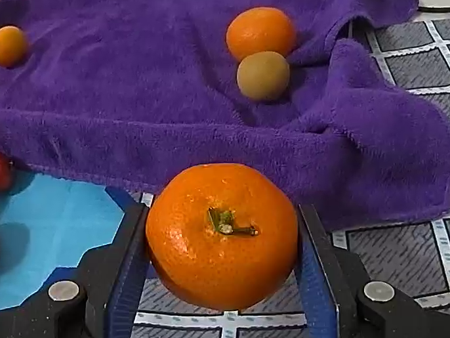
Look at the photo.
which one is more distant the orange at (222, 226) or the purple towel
The purple towel lies farther out.

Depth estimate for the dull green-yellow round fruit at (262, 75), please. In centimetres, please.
Maybe 20.5cm.

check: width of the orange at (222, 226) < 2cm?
No.

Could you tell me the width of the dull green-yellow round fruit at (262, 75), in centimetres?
Maybe 2.7cm.

